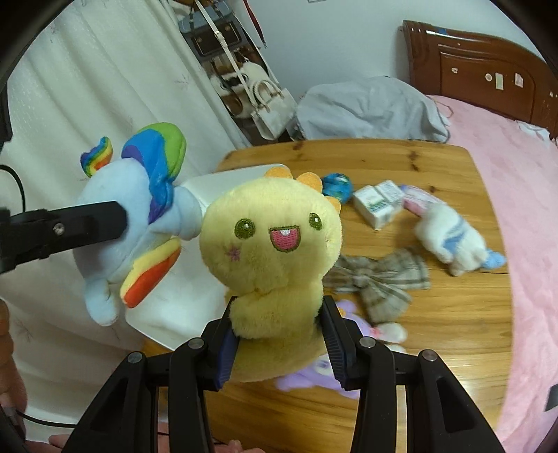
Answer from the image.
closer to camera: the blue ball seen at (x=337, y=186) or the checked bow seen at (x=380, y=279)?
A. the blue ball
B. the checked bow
B.
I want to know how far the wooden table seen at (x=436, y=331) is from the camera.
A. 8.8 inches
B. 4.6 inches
A.
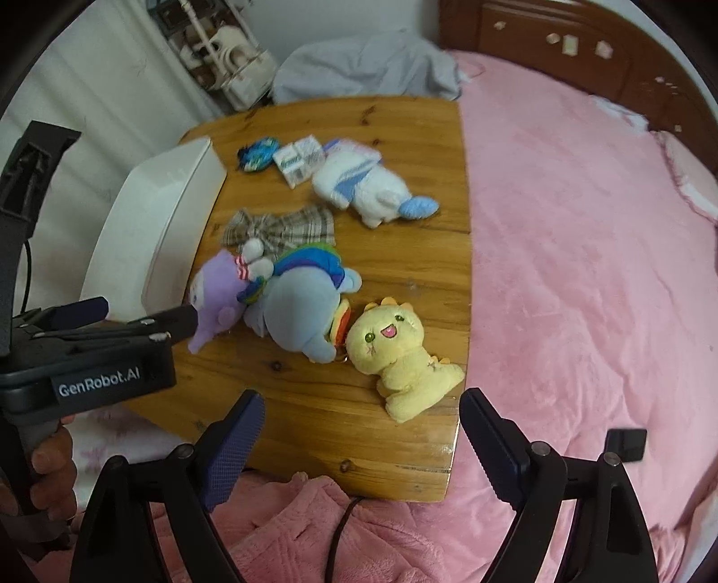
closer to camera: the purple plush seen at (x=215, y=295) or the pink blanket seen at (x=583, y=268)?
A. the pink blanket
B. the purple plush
B.
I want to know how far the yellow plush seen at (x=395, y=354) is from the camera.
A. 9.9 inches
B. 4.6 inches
A.
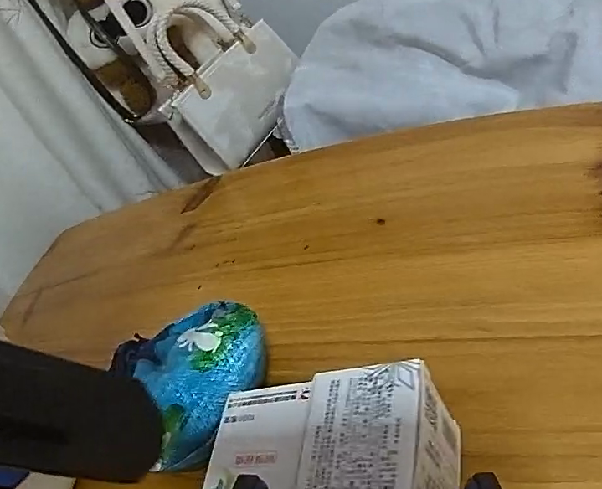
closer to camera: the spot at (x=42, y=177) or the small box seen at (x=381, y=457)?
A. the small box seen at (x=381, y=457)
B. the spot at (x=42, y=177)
A.
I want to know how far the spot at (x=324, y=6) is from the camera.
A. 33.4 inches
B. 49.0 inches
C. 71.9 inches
A.
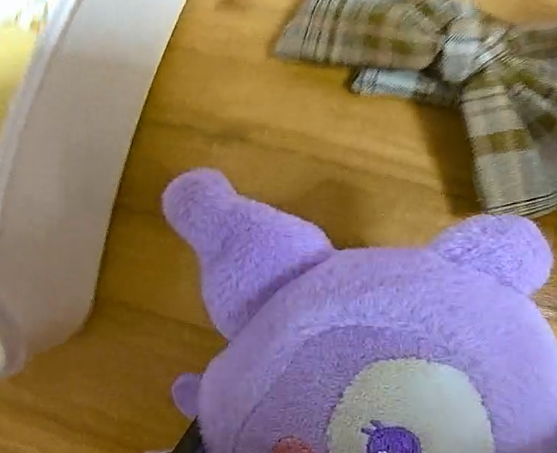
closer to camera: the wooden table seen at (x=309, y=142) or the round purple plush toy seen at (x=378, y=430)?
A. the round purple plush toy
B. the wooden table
A.
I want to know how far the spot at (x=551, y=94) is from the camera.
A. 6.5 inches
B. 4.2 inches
A.
